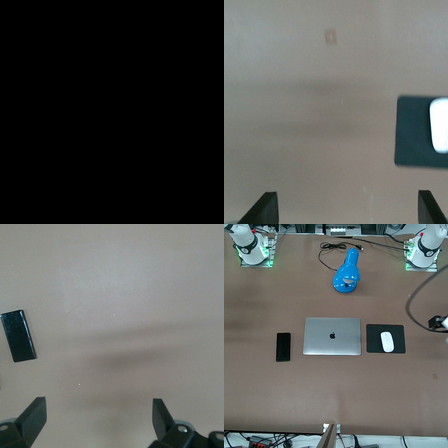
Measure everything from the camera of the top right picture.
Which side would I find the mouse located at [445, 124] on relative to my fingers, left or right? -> right
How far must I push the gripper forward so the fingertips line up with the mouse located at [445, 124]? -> approx. 0.326 m
